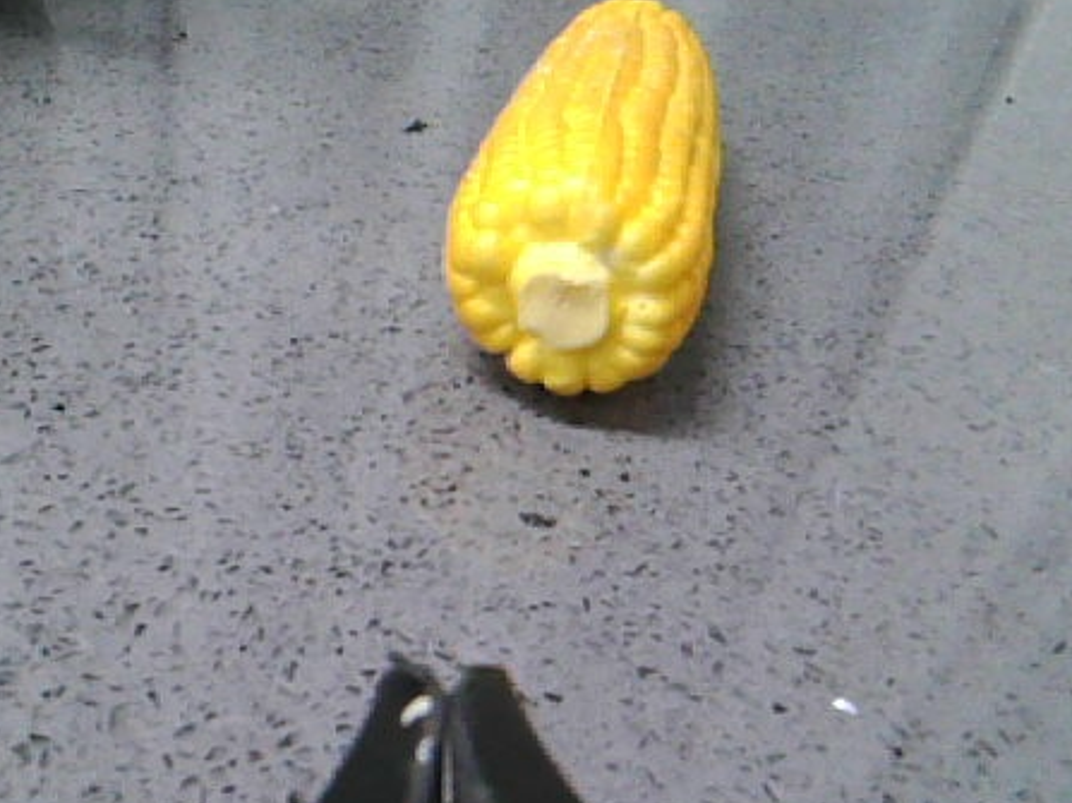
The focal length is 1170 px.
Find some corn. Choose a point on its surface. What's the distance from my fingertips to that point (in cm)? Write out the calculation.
Where the fingertips would meet: pixel (457, 746), depth ≈ 11.7 cm
Corn: pixel (598, 188), depth ≈ 21.0 cm
Forward = object depth − fingertip depth = 21.0 − 11.7 = 9.3 cm
Right of the fingertips ≈ 2.6 cm
Down from the fingertips ≈ -7.5 cm
Straight-line distance = √(forward² + right² + down²) = √(9.3² + 2.6² + (-7.5)²) = 12.2 cm
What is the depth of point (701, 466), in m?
0.225
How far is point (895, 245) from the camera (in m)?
0.319
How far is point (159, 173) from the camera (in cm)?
27.8
